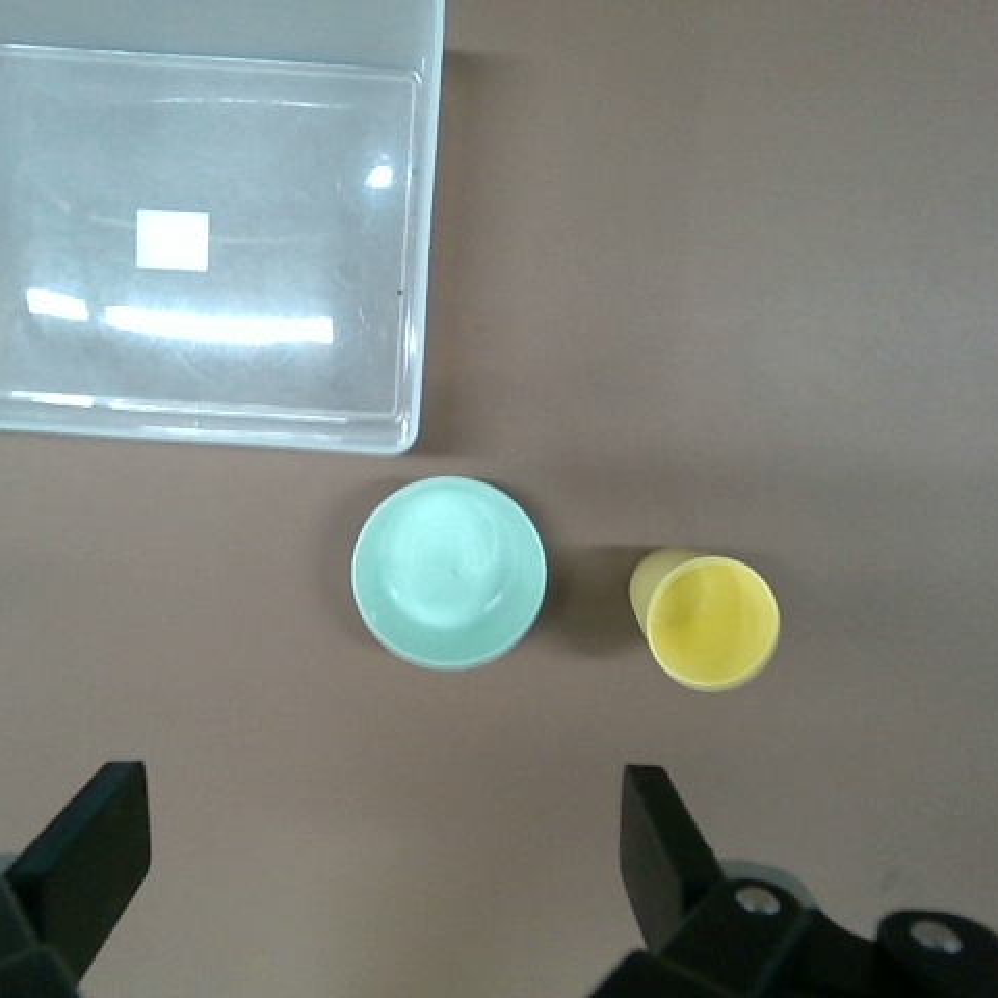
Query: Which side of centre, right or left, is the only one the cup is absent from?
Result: left
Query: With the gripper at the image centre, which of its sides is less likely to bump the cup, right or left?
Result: left
